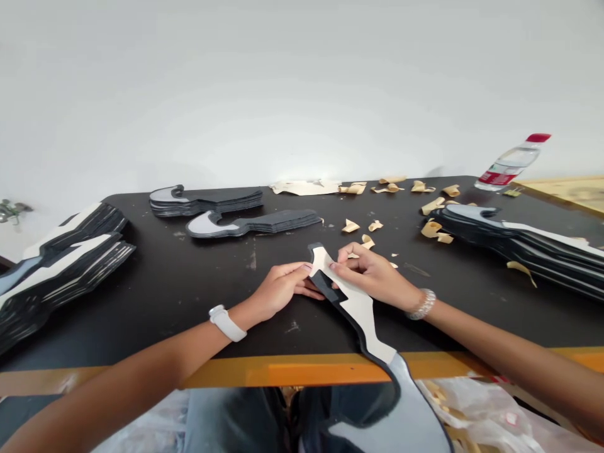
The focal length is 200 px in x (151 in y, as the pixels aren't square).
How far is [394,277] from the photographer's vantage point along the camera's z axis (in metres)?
0.28

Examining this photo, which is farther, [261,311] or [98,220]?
[98,220]

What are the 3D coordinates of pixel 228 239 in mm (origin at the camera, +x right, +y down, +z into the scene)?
(-160, 38, 418)

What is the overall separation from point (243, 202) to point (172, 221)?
19.7 centimetres

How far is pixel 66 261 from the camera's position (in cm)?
25.0

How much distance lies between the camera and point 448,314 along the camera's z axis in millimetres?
264

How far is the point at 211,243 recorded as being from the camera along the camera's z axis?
1.325 ft

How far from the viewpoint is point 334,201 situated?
0.61 meters

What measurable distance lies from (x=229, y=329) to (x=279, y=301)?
0.07 meters

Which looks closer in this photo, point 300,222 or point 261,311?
point 261,311

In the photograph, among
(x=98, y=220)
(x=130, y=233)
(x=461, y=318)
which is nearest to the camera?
(x=461, y=318)

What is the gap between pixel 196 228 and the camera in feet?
1.30

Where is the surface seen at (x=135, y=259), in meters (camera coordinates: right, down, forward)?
(-0.333, 0.090, 0.343)

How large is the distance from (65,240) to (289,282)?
1.380ft

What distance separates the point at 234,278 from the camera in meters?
0.33

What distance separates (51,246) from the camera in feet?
0.88

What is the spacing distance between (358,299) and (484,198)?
0.69 metres

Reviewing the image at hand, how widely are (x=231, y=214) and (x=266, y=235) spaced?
14.7 centimetres

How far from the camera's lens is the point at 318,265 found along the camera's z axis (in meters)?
0.31

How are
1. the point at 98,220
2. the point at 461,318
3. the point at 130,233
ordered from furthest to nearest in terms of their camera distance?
the point at 130,233, the point at 98,220, the point at 461,318

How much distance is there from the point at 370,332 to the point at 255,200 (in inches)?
16.84

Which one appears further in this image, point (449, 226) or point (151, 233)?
point (449, 226)

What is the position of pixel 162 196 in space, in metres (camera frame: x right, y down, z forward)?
(-0.369, -0.109, 0.472)
